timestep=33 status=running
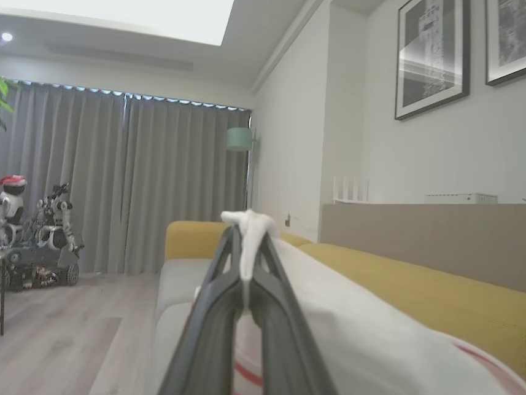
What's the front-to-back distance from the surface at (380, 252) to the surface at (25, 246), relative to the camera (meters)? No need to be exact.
The surface at (25, 246) sits 1.2 meters further back.
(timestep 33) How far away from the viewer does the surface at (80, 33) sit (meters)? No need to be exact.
About 2.8 meters.
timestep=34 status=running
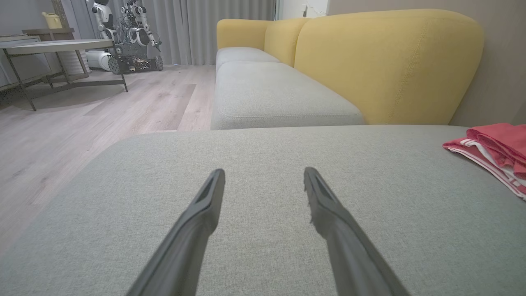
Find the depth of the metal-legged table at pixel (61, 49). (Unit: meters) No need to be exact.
About 1.4 meters.
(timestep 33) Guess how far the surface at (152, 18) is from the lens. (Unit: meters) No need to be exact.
Looks like 2.6 meters.
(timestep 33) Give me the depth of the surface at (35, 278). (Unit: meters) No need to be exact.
Roughly 2.5 meters from the viewpoint.
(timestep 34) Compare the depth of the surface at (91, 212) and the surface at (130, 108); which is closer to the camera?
The surface at (91, 212), I think.
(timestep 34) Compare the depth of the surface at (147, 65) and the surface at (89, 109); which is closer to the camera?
The closer one is the surface at (89, 109).
